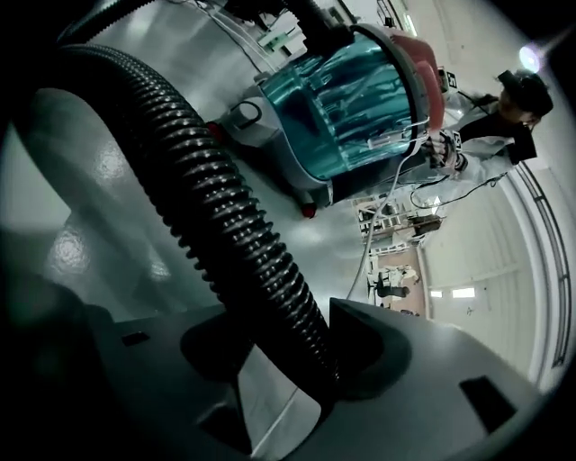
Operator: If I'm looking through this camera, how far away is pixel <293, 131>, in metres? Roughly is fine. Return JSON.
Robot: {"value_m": 0.21}
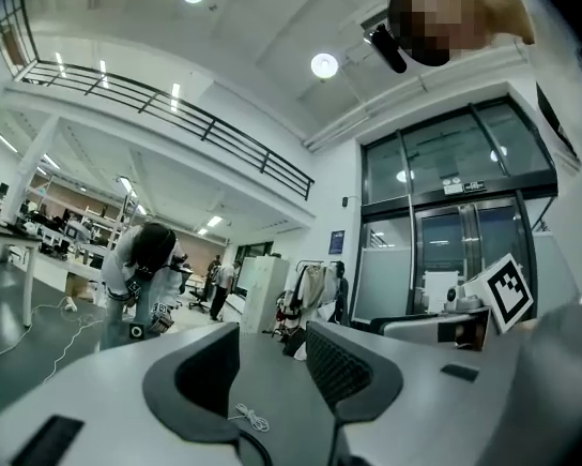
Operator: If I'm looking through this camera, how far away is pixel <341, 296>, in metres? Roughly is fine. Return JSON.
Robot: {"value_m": 2.26}
